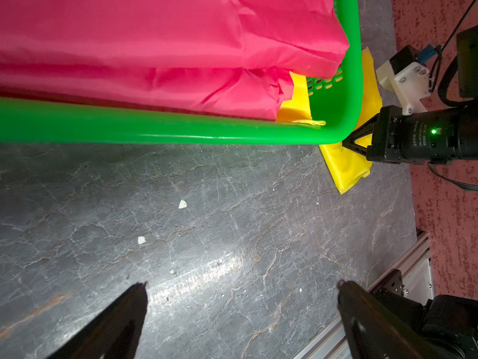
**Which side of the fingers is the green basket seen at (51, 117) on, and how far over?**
8.4 cm left

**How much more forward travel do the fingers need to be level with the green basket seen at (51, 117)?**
Approx. 2.7 cm

